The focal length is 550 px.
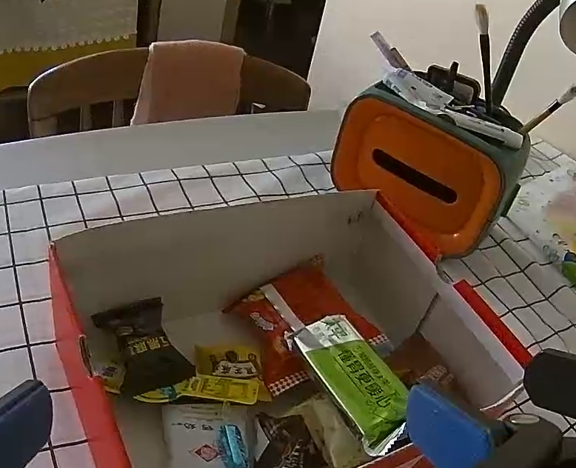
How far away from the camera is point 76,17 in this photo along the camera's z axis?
5.692 ft

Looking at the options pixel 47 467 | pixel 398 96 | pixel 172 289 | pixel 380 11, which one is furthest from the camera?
pixel 380 11

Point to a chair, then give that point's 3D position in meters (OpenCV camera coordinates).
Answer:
(118, 84), at (-0.258, -0.232, 0.806)

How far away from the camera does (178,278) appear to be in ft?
1.377

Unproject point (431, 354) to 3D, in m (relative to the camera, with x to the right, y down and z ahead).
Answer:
(0.113, 0.093, 0.417)

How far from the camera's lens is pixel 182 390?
14.58 inches

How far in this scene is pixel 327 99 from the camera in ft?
4.397

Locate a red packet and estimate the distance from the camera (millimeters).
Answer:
(295, 306), 439 millimeters

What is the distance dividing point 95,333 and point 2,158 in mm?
299

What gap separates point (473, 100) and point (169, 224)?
38.6 centimetres

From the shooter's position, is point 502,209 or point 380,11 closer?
point 502,209

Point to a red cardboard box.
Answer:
(80,352)

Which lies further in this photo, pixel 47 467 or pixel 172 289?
pixel 172 289

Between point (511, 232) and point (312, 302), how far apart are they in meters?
0.357

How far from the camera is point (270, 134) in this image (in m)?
0.732

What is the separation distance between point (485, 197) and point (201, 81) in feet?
1.622

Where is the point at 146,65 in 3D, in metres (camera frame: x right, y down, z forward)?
(-0.215, -0.264, 0.816)

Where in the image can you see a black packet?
(141,348)

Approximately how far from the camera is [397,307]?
0.468m

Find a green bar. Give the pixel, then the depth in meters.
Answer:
(350, 380), 0.357 meters

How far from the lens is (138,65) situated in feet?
2.657

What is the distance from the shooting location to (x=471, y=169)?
1.710ft
